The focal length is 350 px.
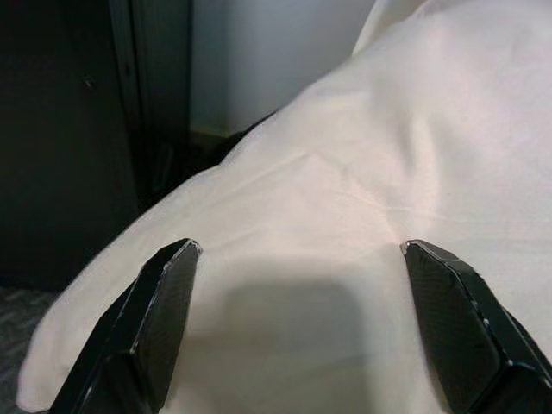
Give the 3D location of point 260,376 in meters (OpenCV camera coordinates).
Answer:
(-0.005, 0.046, 0.095)

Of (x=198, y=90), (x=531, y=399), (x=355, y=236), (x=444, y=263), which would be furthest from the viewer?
(x=198, y=90)

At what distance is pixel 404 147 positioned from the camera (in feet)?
0.448

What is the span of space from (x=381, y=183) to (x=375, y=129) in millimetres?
28

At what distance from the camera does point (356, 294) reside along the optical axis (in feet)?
0.341

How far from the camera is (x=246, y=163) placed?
0.143m

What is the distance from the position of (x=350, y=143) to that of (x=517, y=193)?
62 mm

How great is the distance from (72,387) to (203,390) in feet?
0.126

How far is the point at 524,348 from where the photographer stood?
67 millimetres

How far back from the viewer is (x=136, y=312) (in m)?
0.075

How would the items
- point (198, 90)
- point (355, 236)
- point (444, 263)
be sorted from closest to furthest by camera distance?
point (444, 263)
point (355, 236)
point (198, 90)

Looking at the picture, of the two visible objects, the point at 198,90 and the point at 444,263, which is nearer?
the point at 444,263

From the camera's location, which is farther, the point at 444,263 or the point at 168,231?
the point at 168,231

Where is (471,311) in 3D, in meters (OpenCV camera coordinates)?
(0.041, 0.023, 0.075)

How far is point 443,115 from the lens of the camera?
5.48 inches

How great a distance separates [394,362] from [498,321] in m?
0.032

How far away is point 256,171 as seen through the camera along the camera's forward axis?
13.8 cm

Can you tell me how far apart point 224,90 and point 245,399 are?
33.08 inches

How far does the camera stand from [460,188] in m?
0.126

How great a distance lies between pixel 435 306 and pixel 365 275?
22 millimetres

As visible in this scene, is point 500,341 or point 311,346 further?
point 311,346

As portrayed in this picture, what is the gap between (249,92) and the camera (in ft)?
2.801

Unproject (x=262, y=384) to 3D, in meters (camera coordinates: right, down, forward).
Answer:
(-0.004, 0.048, 0.094)
